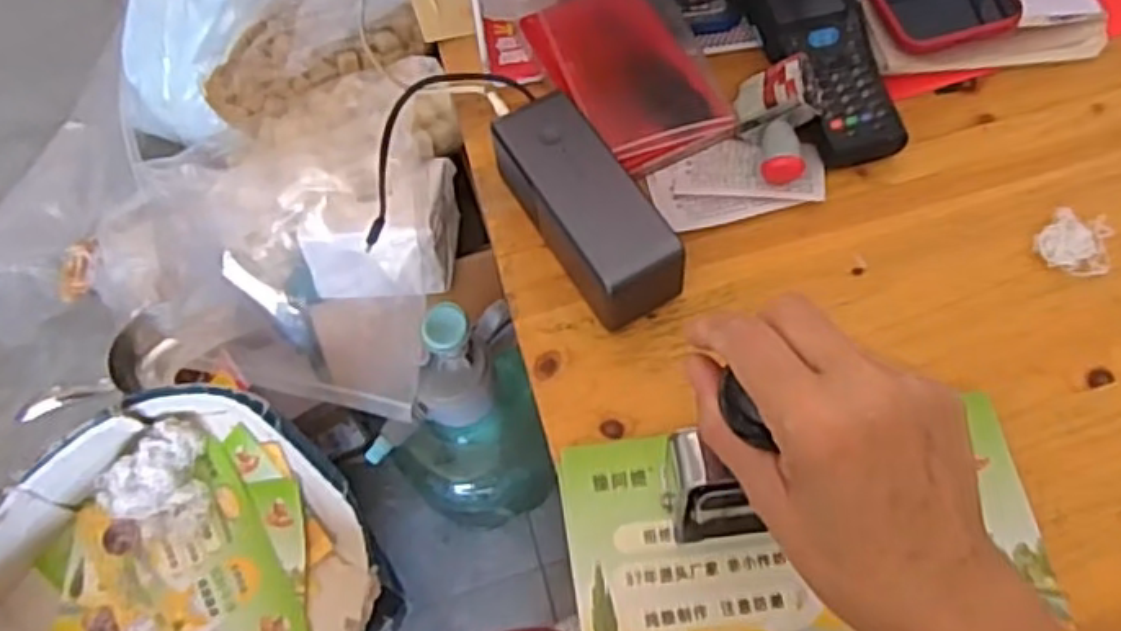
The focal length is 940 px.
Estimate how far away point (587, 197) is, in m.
0.49
